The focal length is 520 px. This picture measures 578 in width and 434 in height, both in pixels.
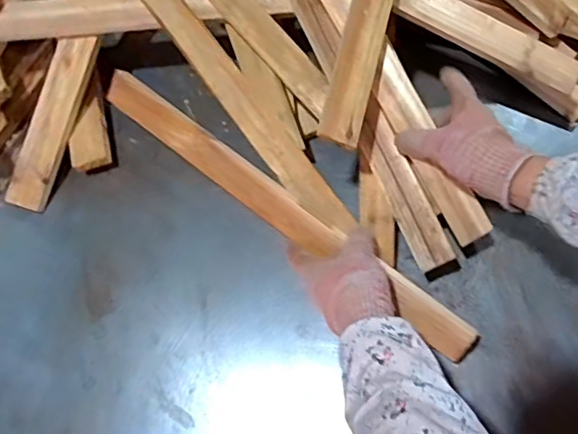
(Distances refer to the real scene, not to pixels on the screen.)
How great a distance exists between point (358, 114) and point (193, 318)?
0.960ft

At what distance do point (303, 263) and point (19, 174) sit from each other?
0.36 meters

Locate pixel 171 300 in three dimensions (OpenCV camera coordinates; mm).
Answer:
(-125, 95, 634)

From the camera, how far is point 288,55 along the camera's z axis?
24.33 inches

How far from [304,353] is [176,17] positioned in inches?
15.82

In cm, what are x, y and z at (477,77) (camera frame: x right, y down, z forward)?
(25.7, -19.0, 67.9)

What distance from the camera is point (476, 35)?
1.782ft

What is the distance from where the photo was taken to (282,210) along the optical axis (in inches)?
23.02

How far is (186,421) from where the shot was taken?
574 millimetres

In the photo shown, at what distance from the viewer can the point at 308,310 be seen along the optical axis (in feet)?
1.96

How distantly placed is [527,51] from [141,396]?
21.71 inches

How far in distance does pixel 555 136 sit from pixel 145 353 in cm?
54.7

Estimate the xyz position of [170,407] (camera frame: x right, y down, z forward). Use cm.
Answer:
(-11.7, 19.9, 58.2)

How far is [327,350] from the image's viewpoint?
22.76 inches

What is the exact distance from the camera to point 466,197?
1.719ft

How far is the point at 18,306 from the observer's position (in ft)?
2.16

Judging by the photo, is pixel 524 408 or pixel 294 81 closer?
pixel 524 408

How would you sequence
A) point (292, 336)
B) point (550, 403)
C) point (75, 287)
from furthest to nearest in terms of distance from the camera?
point (75, 287) > point (292, 336) > point (550, 403)

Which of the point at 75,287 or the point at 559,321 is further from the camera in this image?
the point at 75,287

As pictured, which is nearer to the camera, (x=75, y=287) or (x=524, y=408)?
(x=524, y=408)

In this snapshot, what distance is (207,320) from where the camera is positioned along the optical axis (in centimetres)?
61.7

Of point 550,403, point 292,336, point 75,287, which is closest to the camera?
point 550,403

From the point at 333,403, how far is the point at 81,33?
51.2 cm
